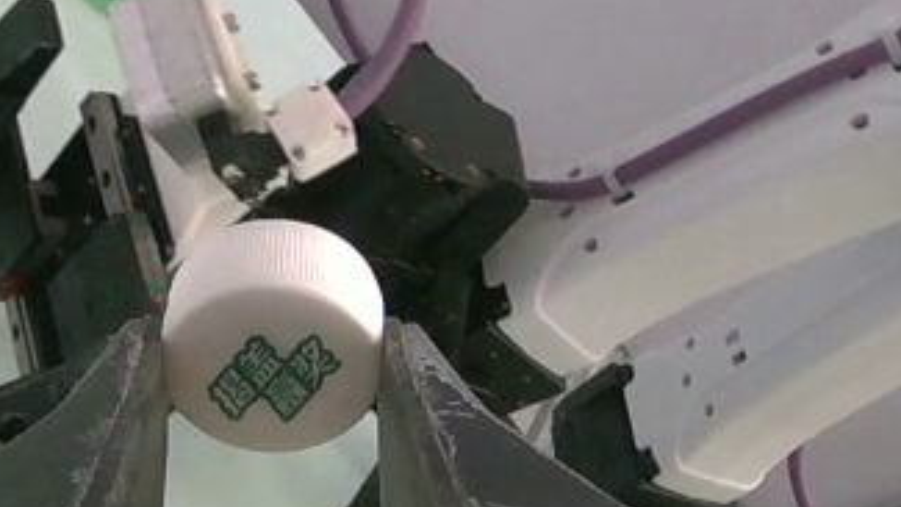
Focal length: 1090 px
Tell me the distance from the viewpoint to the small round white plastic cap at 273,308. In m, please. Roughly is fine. 0.13 metres.
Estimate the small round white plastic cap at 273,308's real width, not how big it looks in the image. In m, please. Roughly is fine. 0.03 metres.
